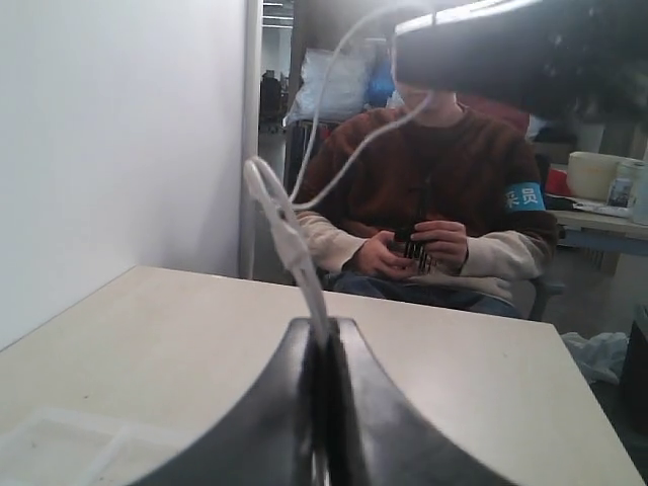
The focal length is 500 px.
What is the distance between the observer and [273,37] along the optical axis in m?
4.37

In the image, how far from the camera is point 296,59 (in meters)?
4.01

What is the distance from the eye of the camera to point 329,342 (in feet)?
0.33

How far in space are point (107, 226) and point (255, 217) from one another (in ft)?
2.12

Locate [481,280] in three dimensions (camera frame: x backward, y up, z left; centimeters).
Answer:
(-101.0, -12.2, -32.1)

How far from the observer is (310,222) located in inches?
44.98

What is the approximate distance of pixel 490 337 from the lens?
0.71 m

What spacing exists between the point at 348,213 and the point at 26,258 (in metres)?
0.72

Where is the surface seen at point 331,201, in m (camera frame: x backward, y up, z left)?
(-1.198, 0.045, -0.022)

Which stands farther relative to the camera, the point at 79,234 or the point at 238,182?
the point at 238,182

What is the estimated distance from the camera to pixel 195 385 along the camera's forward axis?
55.0 centimetres

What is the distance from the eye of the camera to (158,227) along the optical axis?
92.3cm

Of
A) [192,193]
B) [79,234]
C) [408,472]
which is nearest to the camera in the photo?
[408,472]

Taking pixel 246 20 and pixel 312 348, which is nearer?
pixel 312 348

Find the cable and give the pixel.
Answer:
(294,244)

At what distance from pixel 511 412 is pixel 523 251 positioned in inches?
22.64

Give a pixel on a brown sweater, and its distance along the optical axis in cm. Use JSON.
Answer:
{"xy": [435, 203], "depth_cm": 112.3}

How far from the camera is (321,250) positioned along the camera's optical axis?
1070mm

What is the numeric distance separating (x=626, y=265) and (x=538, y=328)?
2.92 meters
